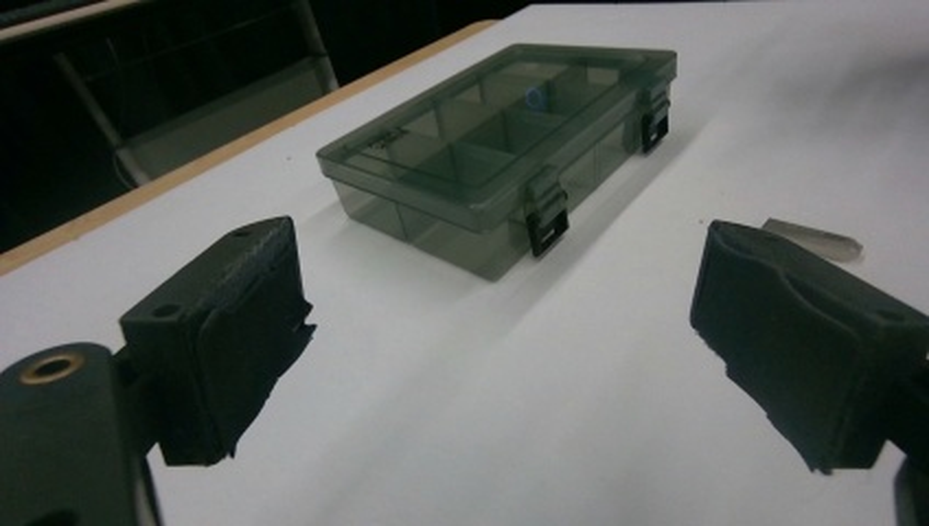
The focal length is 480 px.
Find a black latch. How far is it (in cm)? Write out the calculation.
Location: (546, 198)
Edge pixels: (543, 170), (549, 248)
Span in the image = √((549 − 543)² + (248 − 170)²) = 78 px
Physical span ≈ 4.0 cm
Distance from the camera = focal length × physical span / span in the image = 480 × 4.0 / 78 = 24.6 cm
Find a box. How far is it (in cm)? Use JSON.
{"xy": [439, 187], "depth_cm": 22.4}
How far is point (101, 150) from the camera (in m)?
1.48
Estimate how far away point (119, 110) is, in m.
1.52
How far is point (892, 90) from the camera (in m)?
0.31
